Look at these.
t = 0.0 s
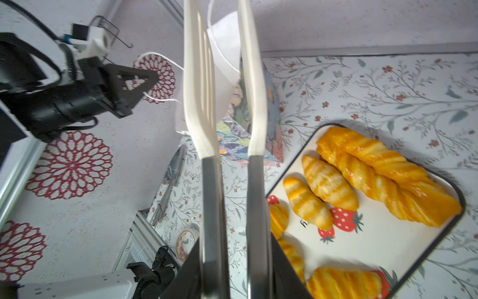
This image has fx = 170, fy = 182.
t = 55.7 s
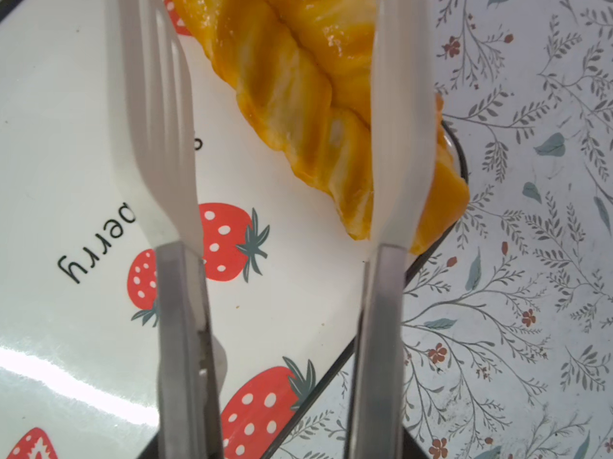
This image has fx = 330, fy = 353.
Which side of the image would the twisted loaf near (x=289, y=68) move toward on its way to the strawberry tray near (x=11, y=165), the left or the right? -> left
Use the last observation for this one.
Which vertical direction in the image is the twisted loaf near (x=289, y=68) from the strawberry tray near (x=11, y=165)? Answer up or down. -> up
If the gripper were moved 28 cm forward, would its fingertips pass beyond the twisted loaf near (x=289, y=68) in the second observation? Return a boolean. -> true
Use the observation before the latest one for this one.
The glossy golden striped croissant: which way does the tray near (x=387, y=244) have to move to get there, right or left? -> left
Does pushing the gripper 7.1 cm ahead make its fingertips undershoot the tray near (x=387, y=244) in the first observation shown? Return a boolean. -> true
